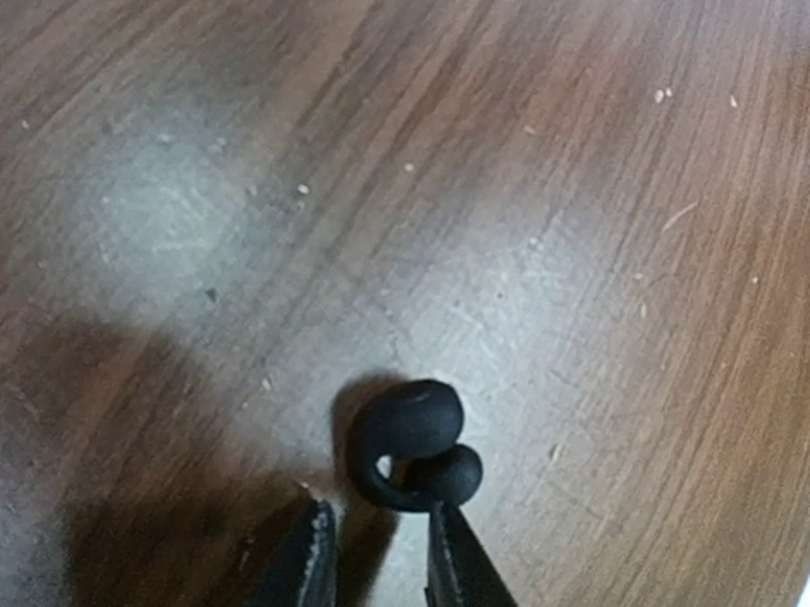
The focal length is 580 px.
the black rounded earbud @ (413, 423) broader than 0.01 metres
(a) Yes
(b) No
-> a
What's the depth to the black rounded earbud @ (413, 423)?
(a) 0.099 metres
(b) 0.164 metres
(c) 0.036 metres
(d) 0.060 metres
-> a
